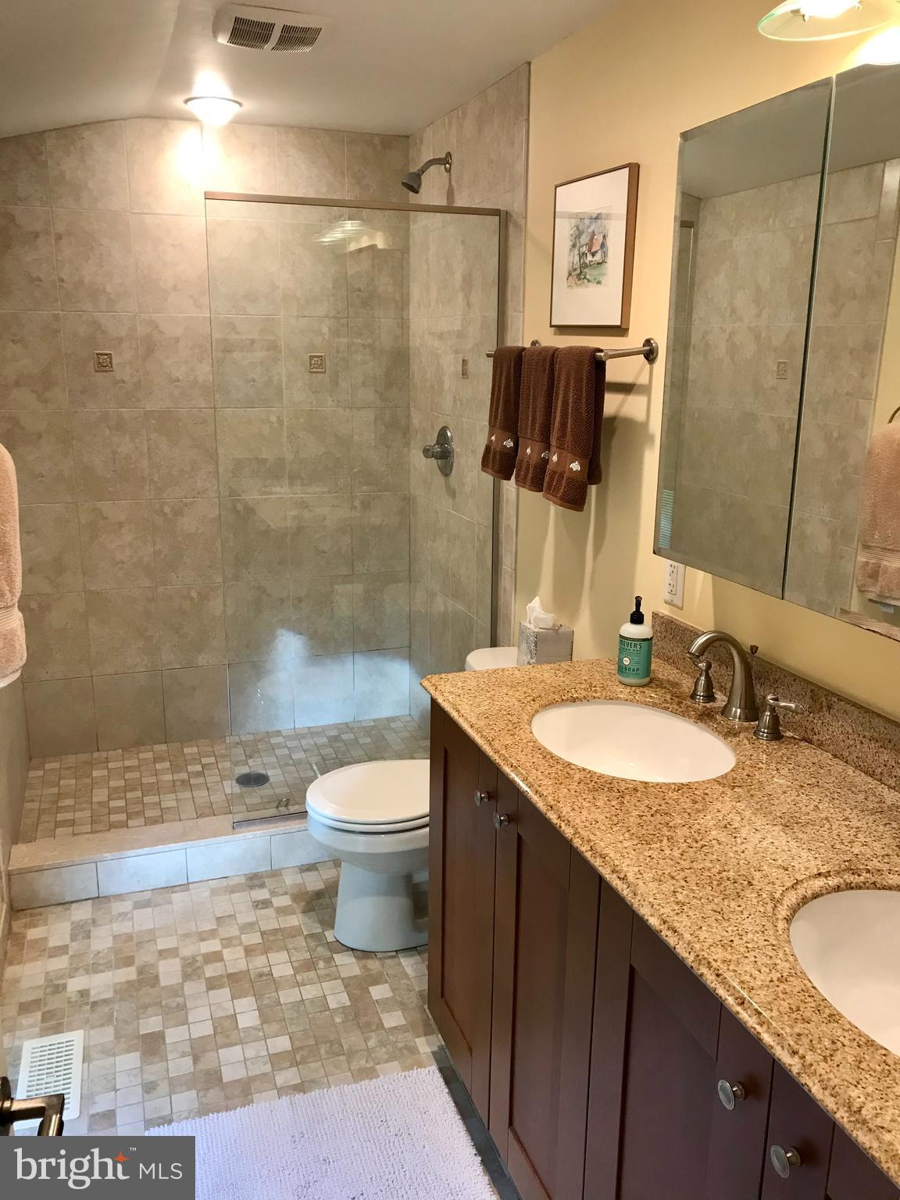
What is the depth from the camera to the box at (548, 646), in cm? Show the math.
Edges: (517, 644), (573, 644)
Actual size parallel to the image plane ~ 14.7 cm
Size in pixels = 573 - 517 = 56 px
Focal length ~ 970 px
Depth = focal length * actual size / size in pixels = 970 * 14.7 / 56 = 254.6 cm
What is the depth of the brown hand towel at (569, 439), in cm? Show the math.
Edges: (584, 346), (569, 510)
Actual size parallel to the image plane ~ 38.0 cm
Size in pixels = sqrt((584 - 569)**2 + (510 - 346)**2) = 165 px
Depth = focal length * actual size / size in pixels = 970 * 38.0 / 165 = 223.4 cm
